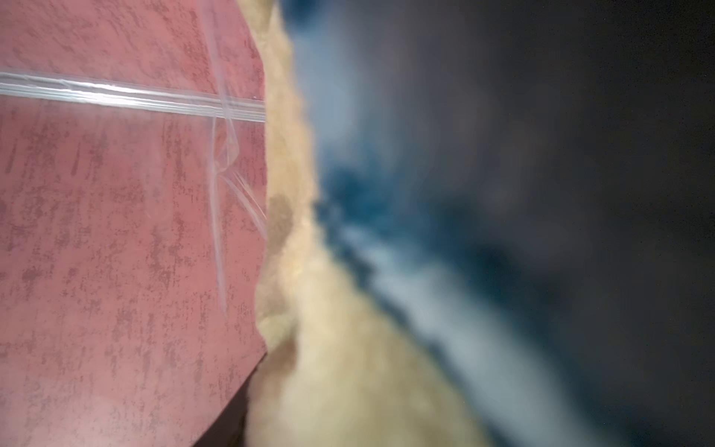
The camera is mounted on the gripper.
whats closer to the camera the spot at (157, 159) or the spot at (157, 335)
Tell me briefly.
The spot at (157, 335), by the look of it.
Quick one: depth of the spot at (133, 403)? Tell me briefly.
Around 16.8 inches.
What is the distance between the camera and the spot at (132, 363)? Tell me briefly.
Roughly 17.2 inches.
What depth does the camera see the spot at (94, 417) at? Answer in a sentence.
I'd say 16.0 inches.
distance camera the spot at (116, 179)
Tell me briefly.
Maybe 19.5 inches.
